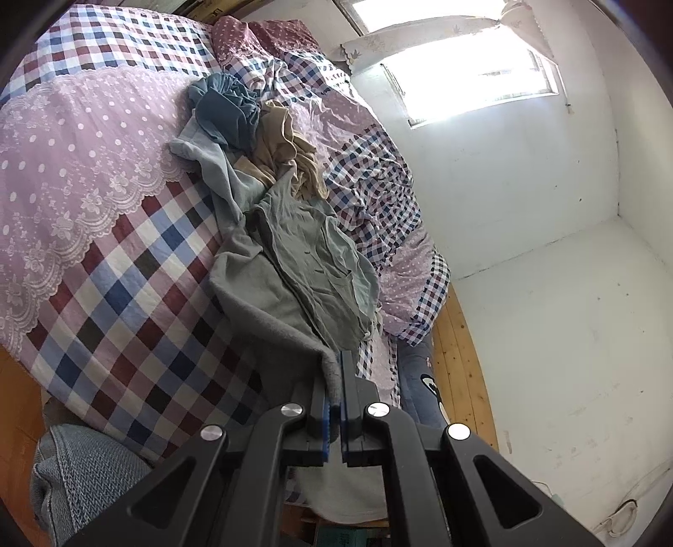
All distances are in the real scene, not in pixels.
Question: Distance, the point at column 188, row 232 to the point at column 215, row 115? Answer in a sentence.
Answer: The straight-line distance between the point at column 188, row 232 and the point at column 215, row 115 is 8.2 inches.

Question: Is the point at column 508, row 456 less than 14 inches from the camera? Answer yes or no.
Answer: No

Question: Which is closer: the point at column 215, row 115, the point at column 172, row 397? Answer in a sentence.
Answer: The point at column 215, row 115 and the point at column 172, row 397 differ in depth, and the closer of them is the point at column 172, row 397.

Question: Give me the depth of the point at column 472, row 141. Answer in a sentence.
Answer: The camera's distance to the point at column 472, row 141 comes out to 46.3 inches.

Question: Estimate the distance from the camera to the point at column 241, row 453. Answer in a sentence.
Answer: In this image, the depth of the point at column 241, row 453 is roughly 2.4 inches.

Question: Quick one: depth of the point at column 416, row 151? Answer in a sentence.
Answer: The z-distance from the camera to the point at column 416, row 151 is 50.3 inches.

Question: depth from camera for the point at column 188, row 232
Answer in a sentence.
Answer: Looking through the camera, the point at column 188, row 232 is about 10.7 inches away.

